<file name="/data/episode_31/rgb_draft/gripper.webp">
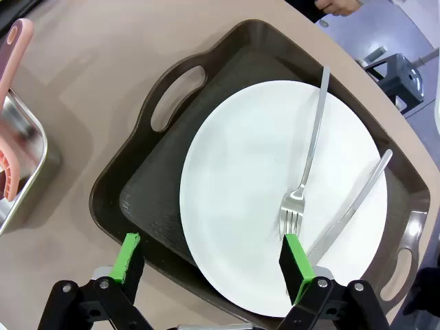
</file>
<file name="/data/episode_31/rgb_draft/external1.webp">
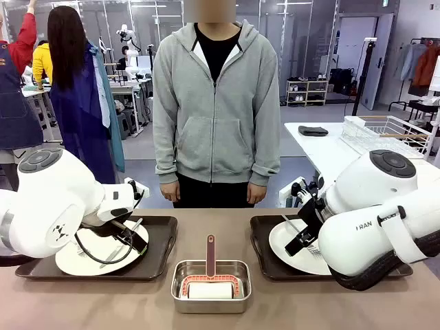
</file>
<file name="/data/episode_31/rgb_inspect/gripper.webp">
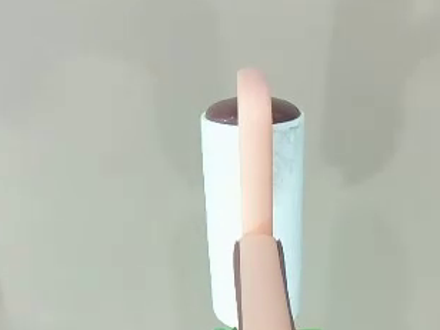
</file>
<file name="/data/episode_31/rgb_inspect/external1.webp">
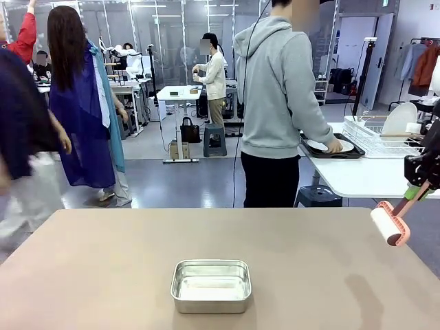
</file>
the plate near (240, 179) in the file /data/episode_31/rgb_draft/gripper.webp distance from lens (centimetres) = 24.7
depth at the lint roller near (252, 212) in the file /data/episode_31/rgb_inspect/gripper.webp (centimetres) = 18.6
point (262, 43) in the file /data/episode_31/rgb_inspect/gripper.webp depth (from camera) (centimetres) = 36.1
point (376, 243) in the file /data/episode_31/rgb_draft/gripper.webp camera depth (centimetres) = 26.3
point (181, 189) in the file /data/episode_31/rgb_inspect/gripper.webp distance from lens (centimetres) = 39.9
